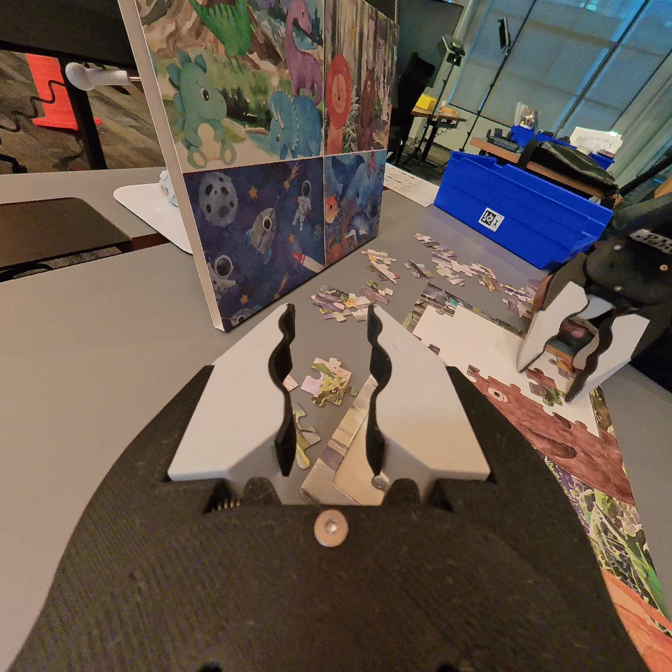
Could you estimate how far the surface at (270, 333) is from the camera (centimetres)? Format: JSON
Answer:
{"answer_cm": 11.0}
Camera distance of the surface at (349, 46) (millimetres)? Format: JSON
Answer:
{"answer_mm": 245}
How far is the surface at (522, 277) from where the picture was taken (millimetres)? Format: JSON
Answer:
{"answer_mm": 470}
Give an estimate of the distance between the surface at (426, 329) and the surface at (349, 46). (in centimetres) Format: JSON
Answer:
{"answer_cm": 26.4}
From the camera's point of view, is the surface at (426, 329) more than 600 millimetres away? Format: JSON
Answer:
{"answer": false}
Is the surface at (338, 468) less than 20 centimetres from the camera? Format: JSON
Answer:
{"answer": true}
